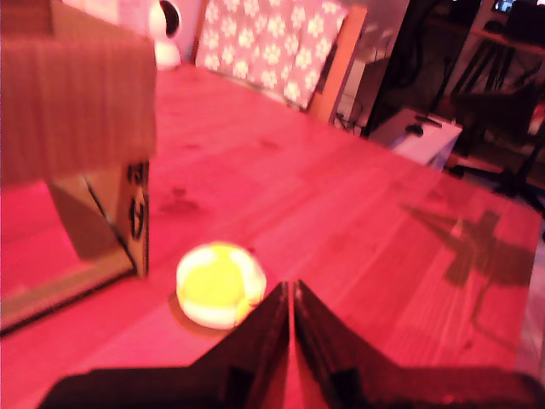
the spot at 165,354 vs the spot at 288,273 nearer camera:
spot at 165,354
estimated depth of the footbag at 219,284 (inches):
10.1
the spot at 61,234 z-depth (inches):
10.7
Euclidean the footbag at 219,284–the spot at 145,304 (inches):
2.5
closer to viewer the spot at 63,103 vs the spot at 145,304:
spot at 63,103
the spot at 431,125 z distance from camera (inches):
69.0
